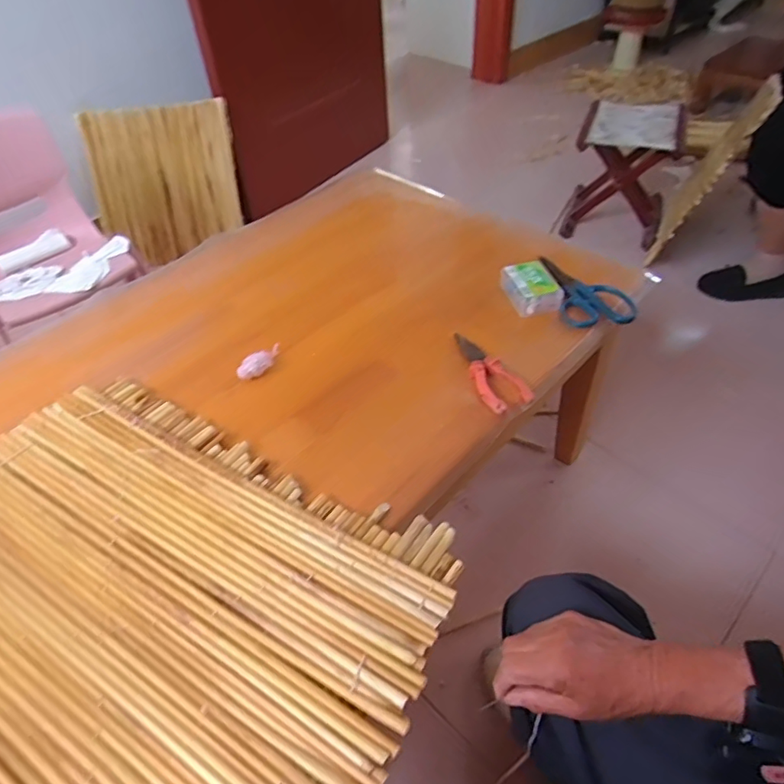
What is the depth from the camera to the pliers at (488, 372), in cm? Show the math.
Edge pixels: (454, 338), (533, 399)
True span parallel to the image plane ≈ 12.4 cm
Span in pixels = √((533 − 454)² + (399 − 338)²) = 100 px
Focal length ≈ 550 px
Depth = focal length × true span ÷ span in pixels = 550 × 12.4 ÷ 100 = 68.2 cm
